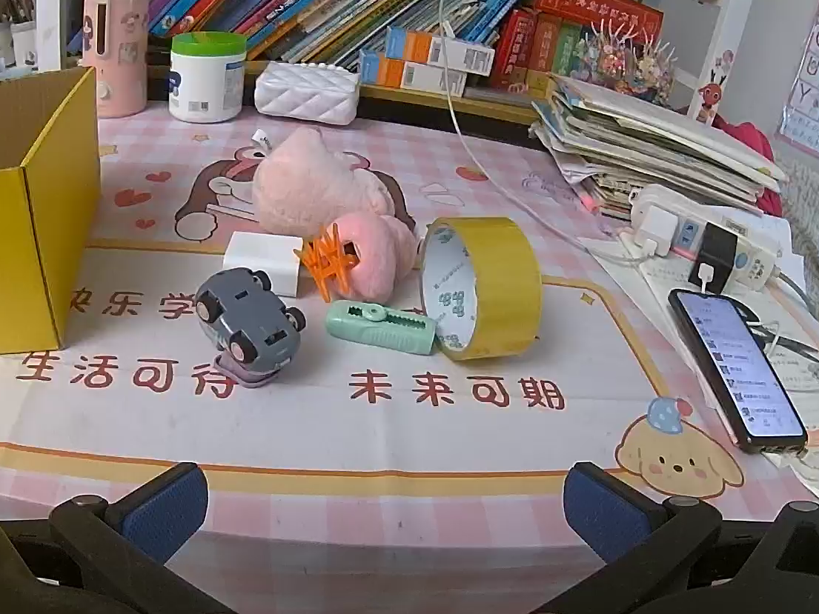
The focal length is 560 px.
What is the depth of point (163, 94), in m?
0.638
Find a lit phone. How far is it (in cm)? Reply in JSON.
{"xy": [737, 374], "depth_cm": 35.3}
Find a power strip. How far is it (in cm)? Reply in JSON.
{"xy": [751, 265], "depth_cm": 48.3}
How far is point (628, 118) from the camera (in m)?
0.515
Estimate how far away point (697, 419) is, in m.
0.341
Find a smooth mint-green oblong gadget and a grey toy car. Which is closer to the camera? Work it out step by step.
Smooth mint-green oblong gadget: pixel (381, 326), depth ~ 33.6 cm
Grey toy car: pixel (249, 322), depth ~ 28.0 cm
Compare the depths: 28.0 < 33.6
Answer: grey toy car
